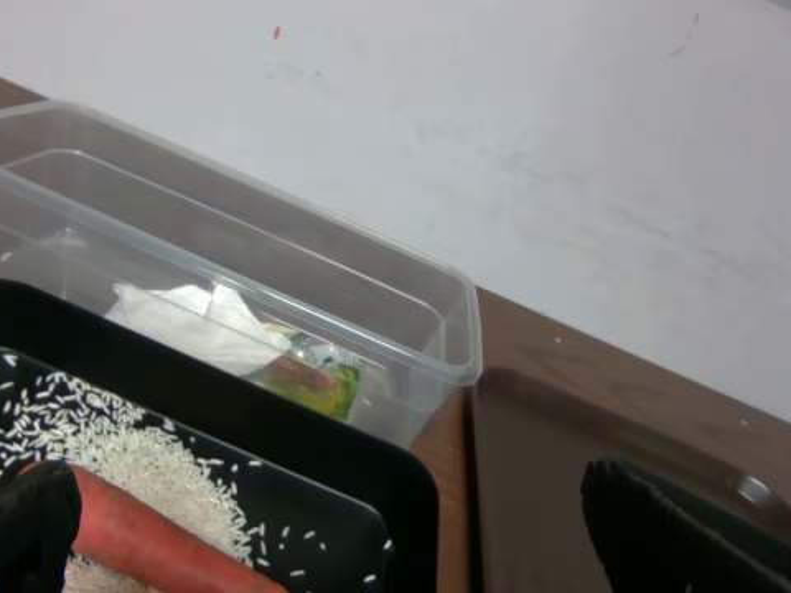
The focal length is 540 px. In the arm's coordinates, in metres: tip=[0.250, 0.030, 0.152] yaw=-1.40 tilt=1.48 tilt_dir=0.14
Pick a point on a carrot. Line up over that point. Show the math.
Carrot: pixel (129, 537)
Where the gripper would land: below the picture
Gap right in the picture ≈ -0.032 m
Gap up in the picture ≈ 0.067 m
Picture right, in the arm's axes = (cos(yaw), sin(yaw)) = (cos(-1.40), sin(-1.40)) = (0.170, -0.985)
Picture up, in the arm's axes = (-sin(yaw), cos(yaw)) = (0.985, 0.170)
Move = gap right × picture right + gap up × picture up = -0.032 × (0.170, -0.985) + 0.067 × (0.985, 0.170) = (0.061, 0.043) m
Goal = tip + move = (0.250, 0.030) + (0.061, 0.043) = (0.311, 0.073) m
Length of the move = √(0.061² + 0.043²) = 0.075 m
Already lined up (within 0.02 m)? 0.075 ≥ 0.02, so no
